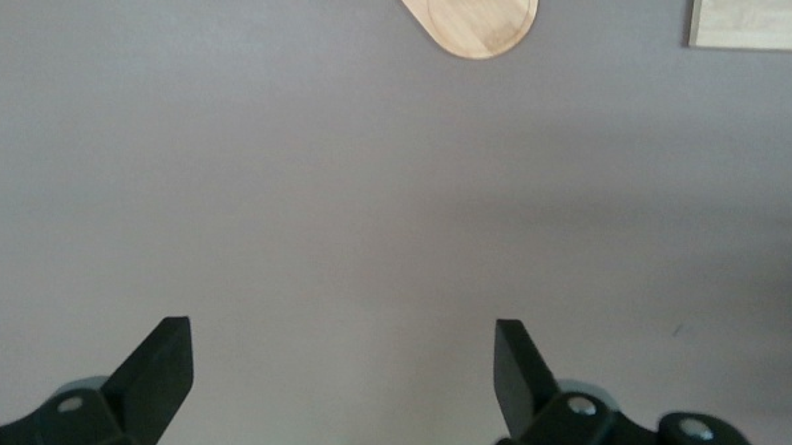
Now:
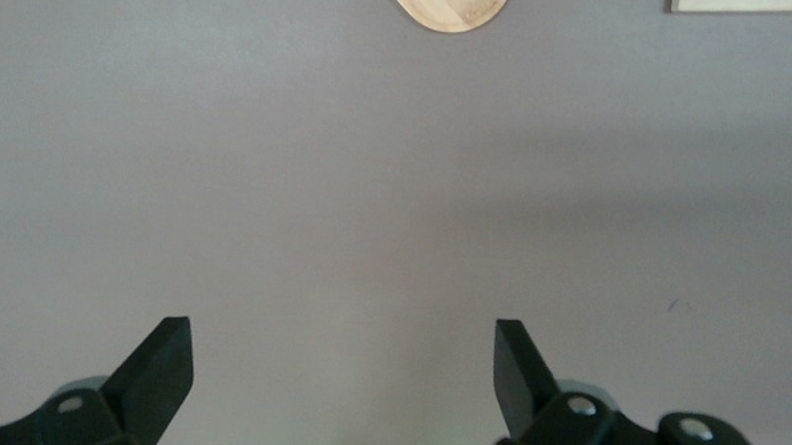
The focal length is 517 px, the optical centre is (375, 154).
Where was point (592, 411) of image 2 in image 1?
on the gripper
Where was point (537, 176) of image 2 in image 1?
[551, 200]
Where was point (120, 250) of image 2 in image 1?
[143, 255]
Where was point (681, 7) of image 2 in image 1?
[698, 42]
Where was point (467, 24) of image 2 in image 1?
[489, 51]
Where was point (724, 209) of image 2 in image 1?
[732, 239]
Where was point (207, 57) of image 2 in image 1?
[236, 73]
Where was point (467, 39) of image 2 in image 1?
[488, 65]
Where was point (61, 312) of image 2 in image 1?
[83, 312]
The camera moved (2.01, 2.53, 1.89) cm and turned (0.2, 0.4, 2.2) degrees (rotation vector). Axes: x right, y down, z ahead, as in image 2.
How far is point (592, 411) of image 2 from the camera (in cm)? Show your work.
In image 1: it moves with the camera, so can't triangulate
Depth ~ 10.3 cm
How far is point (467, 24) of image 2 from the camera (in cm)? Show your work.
In image 1: (489, 51)
Lens distortion: small
Corrected for the turn = (489, 51) rotated by (-0.2, -0.4, -2.2) degrees = (481, 49)
Disparity in y = 49 - 24 = 25 px
Pixels from centre = 49 - 154 = -105 px
Depth = (focal length * move down - pixels from centre * move ahead) / disparity = (517 * 2.53 - (-105) * 1.89) / 25 = (1308.01 - (-198.45)) / 25 = 1506.46 / 25 = 60.3 cm
